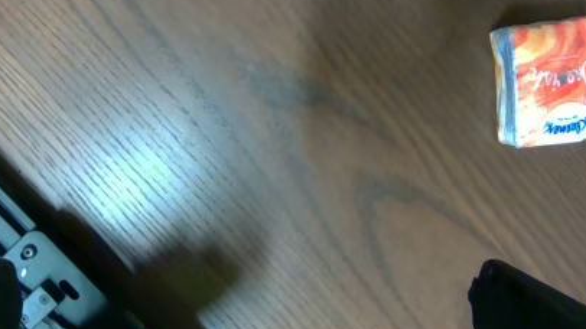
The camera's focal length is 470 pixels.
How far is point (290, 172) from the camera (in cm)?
31.5
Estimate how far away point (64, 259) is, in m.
0.30
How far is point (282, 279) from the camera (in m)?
0.32
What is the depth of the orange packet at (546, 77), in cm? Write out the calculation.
Actual size: about 7.1 cm
Endpoints: (541, 23), (552, 143)
Apparent size = sqrt((552 - 541)^2 + (143 - 23)^2) = 121 px
Depth = focal length * actual size / apparent size = 470 * 7.1 / 121 = 27.6 cm
